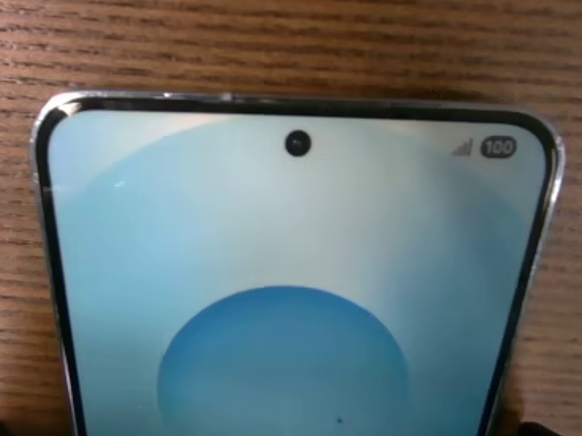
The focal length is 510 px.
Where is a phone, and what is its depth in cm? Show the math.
Location: (293, 237)
Opposite edges: (59, 322), (516, 322)
Size in the image = 516 - 59 = 457 px
Actual size ~ 7.3 cm
Distance from the camera = focal length * actual size / size in the image = 510 * 7.3 / 457 = 8.1 cm
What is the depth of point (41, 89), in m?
0.073
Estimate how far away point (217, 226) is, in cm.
7.3
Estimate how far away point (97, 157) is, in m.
0.070
